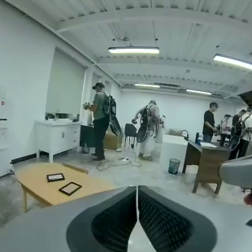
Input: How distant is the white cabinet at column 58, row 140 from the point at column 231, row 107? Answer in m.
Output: 6.798 m
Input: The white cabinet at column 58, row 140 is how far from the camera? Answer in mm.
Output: 2332 mm
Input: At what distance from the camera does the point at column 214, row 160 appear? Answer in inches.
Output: 59.2 in
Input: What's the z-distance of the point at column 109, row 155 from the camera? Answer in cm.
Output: 306.0 cm
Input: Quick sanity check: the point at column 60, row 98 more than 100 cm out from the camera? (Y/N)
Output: Y
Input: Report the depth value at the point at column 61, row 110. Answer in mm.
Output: 3020 mm
